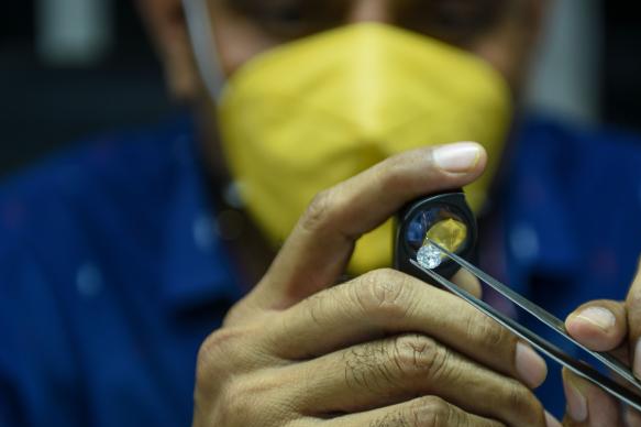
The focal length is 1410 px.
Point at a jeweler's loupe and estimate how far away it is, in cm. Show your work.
Position in the image: (439, 229)
Endpoints: (400, 270), (465, 200)
Apparent span = √((465 − 400)² + (270 − 200)²) = 96 px
Real span ≈ 2.9 cm
Depth = focal length × real span / apparent span = 1410 × 2.9 / 96 = 42.6 cm
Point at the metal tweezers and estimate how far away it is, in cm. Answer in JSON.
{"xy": [552, 350], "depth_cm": 42.6}
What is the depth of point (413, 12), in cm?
56.1
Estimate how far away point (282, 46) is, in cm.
56.7
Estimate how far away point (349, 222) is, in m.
0.436
